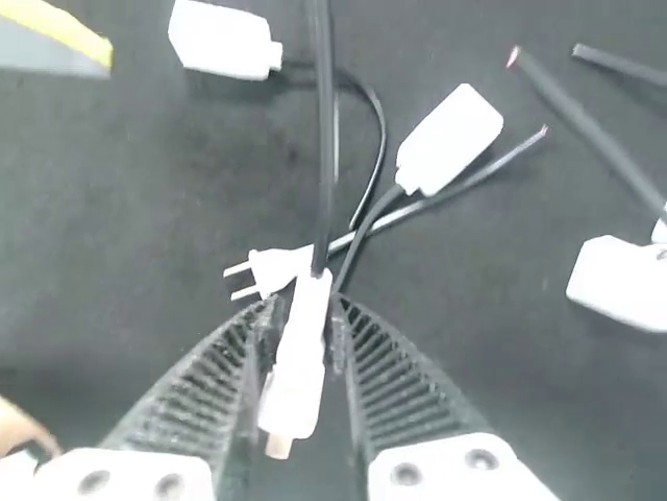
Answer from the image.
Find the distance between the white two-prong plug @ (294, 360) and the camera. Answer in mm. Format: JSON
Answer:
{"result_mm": 119}
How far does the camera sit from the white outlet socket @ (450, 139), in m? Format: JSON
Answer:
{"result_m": 0.239}
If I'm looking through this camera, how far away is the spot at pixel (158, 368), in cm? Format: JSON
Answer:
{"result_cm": 24.1}
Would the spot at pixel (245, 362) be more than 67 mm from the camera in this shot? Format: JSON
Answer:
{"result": true}
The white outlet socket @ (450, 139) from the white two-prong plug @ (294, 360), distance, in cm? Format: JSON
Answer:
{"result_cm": 16.1}
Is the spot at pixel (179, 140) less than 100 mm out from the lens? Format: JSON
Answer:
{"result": false}
